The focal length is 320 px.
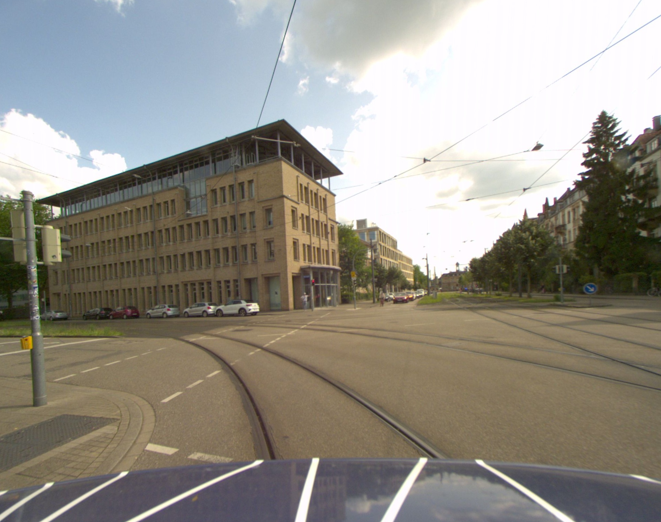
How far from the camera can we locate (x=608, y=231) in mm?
36300

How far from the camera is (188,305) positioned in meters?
36.3

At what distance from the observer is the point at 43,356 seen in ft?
34.6

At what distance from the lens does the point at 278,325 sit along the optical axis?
58.6 ft

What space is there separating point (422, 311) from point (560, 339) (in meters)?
14.4

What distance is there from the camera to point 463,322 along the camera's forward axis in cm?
1494

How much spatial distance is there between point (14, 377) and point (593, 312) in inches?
934

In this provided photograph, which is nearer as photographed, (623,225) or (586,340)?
(586,340)

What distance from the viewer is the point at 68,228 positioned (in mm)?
45744

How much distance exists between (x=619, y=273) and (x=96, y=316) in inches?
2375

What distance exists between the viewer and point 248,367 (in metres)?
7.31

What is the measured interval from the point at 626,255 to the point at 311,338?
39.1m

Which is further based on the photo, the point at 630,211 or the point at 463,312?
the point at 630,211

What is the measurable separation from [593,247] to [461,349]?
37.7 metres

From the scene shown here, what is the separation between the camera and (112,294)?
130ft

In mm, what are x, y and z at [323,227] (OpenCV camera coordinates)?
(-1002, -4021, 40078)

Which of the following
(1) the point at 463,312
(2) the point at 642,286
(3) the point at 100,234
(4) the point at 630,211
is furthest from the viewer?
(3) the point at 100,234

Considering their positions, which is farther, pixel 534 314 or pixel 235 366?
pixel 534 314

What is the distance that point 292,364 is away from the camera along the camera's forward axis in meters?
7.51

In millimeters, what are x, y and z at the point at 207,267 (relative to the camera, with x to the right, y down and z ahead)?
(-13824, 783, 34934)

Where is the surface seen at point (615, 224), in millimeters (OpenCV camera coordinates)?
(30035, -3689, 36016)

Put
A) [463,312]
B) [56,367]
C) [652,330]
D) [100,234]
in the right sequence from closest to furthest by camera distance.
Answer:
1. [56,367]
2. [652,330]
3. [463,312]
4. [100,234]

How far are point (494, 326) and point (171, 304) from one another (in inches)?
1161
